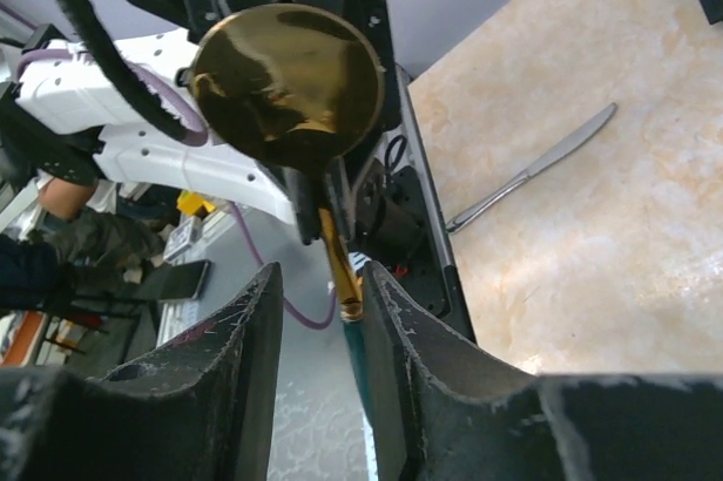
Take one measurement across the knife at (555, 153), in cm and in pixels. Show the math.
Physical span ≈ 18.6 cm
Endpoints: (448, 232), (617, 109)
Span in the image = √((617 - 448)² + (232 - 109)²) = 209 px
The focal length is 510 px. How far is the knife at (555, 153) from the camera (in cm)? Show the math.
Distance = focal length · physical span / span in the image = 510 · 18.6 / 209 = 45.4 cm
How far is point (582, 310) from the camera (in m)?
0.376
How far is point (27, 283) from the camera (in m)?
2.465
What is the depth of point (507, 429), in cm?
4.0
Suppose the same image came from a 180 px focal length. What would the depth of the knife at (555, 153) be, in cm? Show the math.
Distance = focal length · physical span / span in the image = 180 · 18.6 / 209 = 16.0 cm
